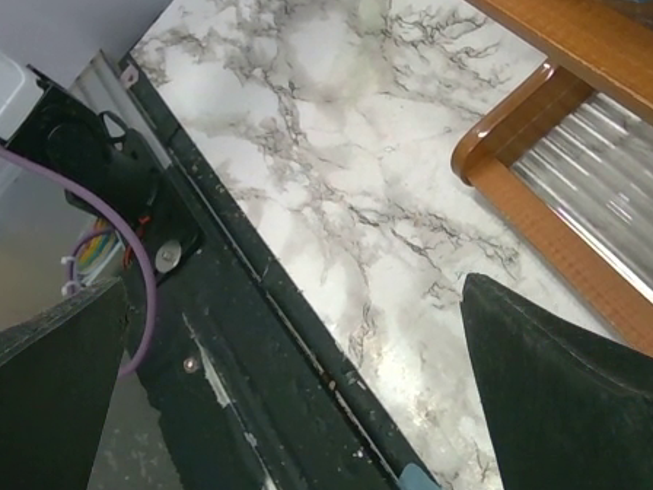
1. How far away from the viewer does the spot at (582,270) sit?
280 mm
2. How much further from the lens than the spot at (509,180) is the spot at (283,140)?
151 mm
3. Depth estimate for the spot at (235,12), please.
580 mm
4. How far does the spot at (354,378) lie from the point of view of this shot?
362 mm
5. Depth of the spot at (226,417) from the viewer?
398 mm
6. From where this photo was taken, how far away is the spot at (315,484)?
348 mm
